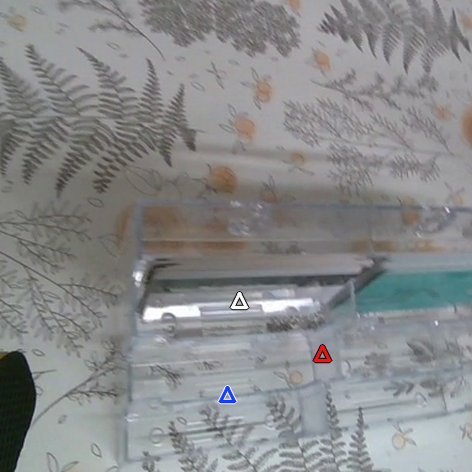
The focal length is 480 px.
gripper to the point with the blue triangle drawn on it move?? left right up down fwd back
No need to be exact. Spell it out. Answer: left by one inch, then down by five inches, then forward by five inches
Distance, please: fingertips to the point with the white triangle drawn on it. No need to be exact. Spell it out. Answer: five inches
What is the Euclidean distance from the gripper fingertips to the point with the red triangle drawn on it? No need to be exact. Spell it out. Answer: eight inches
